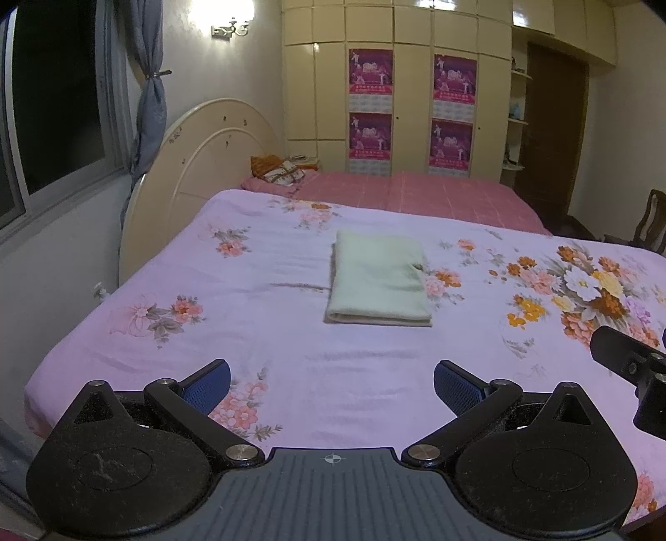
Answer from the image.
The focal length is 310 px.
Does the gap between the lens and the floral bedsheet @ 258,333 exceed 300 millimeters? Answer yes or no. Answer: Yes
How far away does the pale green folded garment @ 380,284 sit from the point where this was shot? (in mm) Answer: 594 millimeters
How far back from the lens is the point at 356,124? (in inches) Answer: 103.1 inches
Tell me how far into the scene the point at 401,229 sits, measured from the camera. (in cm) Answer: 83.8 centimeters
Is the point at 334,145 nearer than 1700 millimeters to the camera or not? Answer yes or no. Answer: No
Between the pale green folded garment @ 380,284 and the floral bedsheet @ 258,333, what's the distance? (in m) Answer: 0.245 meters
